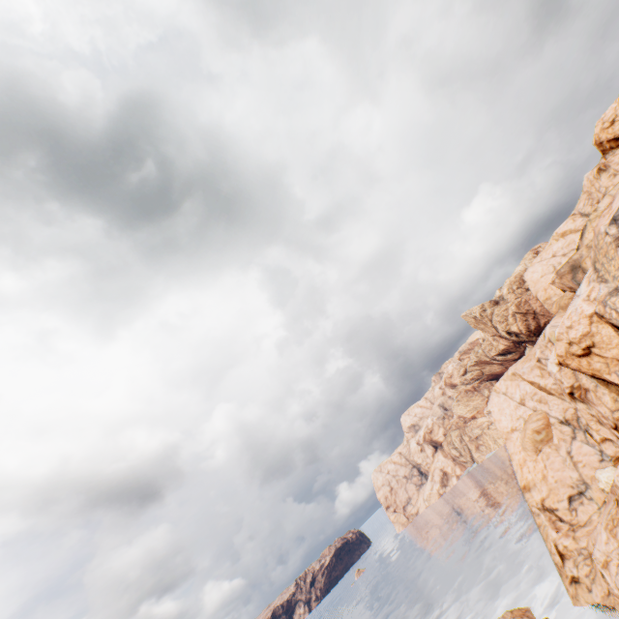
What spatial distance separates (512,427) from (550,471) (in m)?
6.77

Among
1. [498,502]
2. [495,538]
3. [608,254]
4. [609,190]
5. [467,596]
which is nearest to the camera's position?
[608,254]

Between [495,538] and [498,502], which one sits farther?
[498,502]

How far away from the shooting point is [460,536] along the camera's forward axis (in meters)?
77.8

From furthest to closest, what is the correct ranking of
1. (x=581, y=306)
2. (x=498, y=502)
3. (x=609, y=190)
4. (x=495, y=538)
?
(x=498, y=502) > (x=495, y=538) > (x=609, y=190) > (x=581, y=306)

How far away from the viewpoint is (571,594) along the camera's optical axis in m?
33.4

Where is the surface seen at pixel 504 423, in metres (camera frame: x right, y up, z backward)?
(29.61, -17.27, -47.03)

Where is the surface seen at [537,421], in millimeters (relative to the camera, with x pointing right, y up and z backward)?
(30426, -14923, -41344)

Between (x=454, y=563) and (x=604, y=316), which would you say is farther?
(x=454, y=563)

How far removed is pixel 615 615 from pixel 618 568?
9481 millimetres

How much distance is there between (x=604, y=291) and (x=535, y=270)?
94.7ft

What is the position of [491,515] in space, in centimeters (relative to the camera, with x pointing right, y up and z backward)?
(4278, -4845, -7262)

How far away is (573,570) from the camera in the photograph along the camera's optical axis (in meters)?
34.1

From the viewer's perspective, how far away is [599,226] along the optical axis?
23.7m

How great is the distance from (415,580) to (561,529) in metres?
57.3

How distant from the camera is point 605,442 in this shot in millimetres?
28391

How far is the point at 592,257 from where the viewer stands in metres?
25.2

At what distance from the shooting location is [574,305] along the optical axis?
84.6 ft

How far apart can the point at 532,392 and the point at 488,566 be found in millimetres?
35716

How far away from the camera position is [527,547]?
4931 centimetres

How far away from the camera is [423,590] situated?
224 feet

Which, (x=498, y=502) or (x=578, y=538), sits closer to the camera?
(x=578, y=538)

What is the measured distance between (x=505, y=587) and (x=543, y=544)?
339 inches
